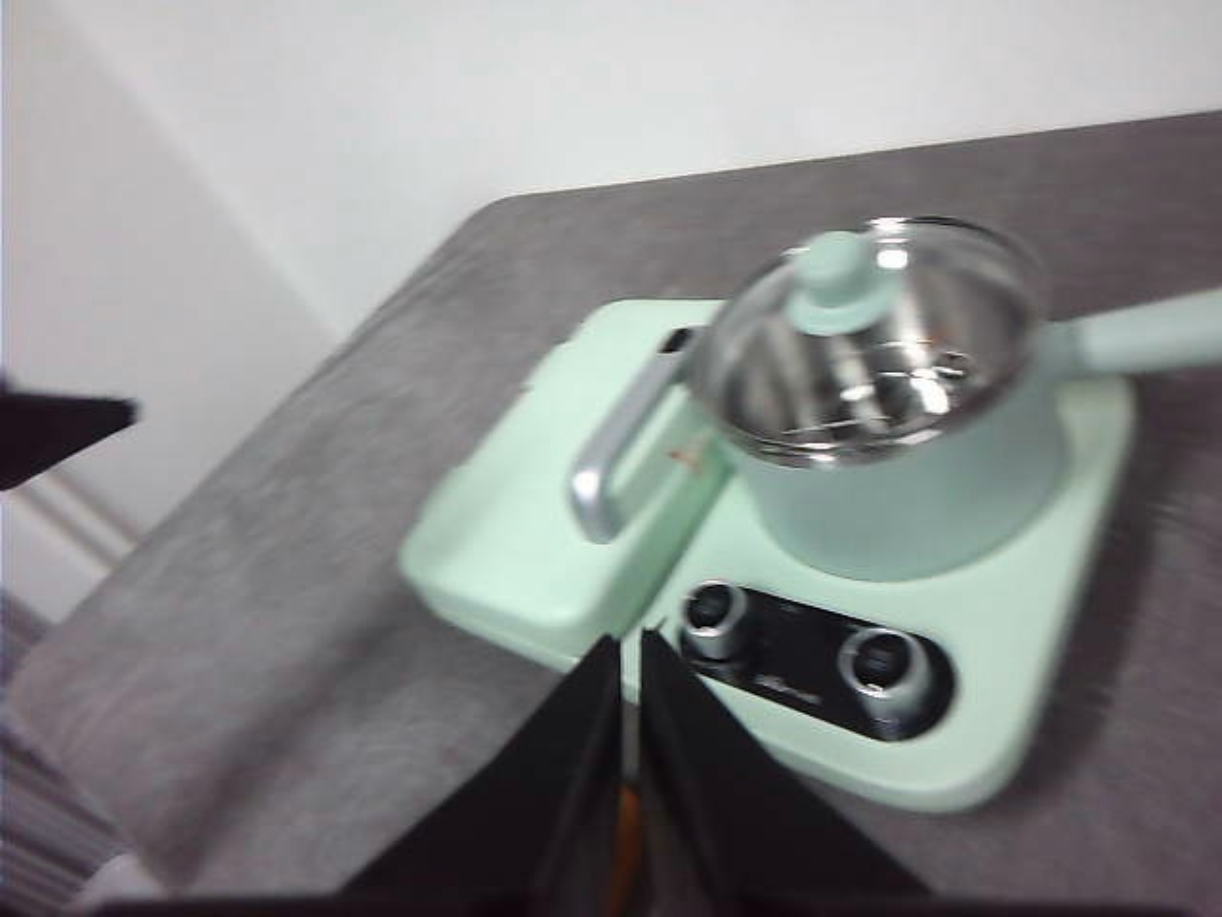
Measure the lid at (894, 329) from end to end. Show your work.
Physical size ≈ 15.3 cm
Endpoints: (696, 396), (1039, 282)
Size in pixels = √((1039 − 696)² + (396 − 282)²) = 361 px
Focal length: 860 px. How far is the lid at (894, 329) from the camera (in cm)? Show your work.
Distance from the camera = focal length × physical size / size in pixels = 860 × 15.3 / 361 = 36.4 cm
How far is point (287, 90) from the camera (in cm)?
116.7
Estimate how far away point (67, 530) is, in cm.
138.7
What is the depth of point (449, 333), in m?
0.91
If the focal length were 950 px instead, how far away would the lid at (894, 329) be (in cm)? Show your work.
Distance from the camera = focal length × physical size / size in pixels = 950 × 15.3 / 361 = 40.3 cm
